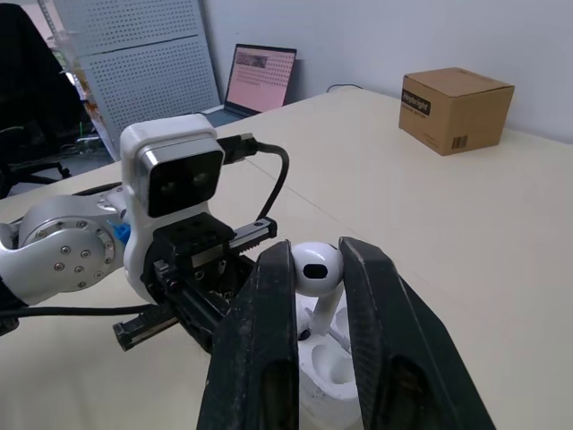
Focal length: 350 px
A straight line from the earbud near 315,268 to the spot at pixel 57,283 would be 207 mm long.
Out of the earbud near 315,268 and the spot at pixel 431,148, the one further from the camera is the spot at pixel 431,148.
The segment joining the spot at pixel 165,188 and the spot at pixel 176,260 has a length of 36 mm.
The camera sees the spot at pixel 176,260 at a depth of 172 mm.
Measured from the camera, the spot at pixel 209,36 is 1372 mm away.
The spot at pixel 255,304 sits 69 mm from the camera.
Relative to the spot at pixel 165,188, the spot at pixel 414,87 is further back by 390 mm.
